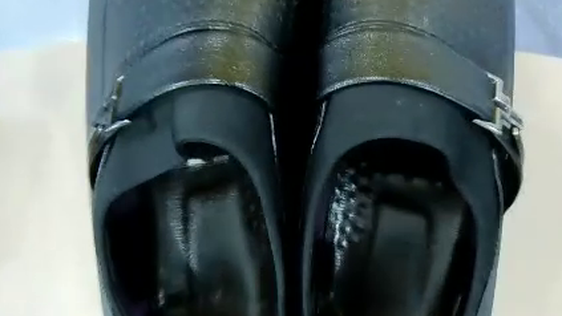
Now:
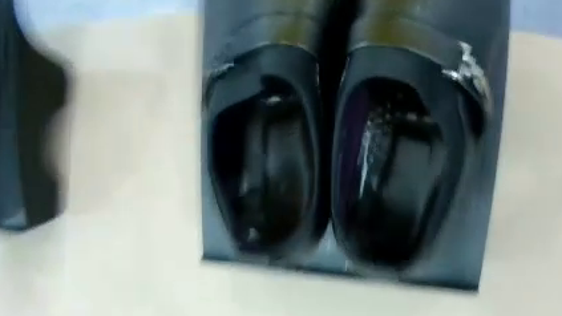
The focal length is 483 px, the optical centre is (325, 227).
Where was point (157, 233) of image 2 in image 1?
out of view
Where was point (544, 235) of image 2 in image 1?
[533, 296]
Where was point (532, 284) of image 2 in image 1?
out of view
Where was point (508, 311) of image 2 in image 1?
out of view
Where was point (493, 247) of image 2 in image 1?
out of view
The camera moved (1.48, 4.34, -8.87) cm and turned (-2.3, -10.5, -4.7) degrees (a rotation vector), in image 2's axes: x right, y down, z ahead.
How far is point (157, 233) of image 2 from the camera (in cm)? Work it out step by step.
Same point in image 1: out of view, so can't triangulate
Depth: about 43.7 cm
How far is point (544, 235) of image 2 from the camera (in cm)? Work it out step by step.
Same point in image 1: (533, 296)
Lens distortion: too large to triangulate
Depth: about 37.4 cm
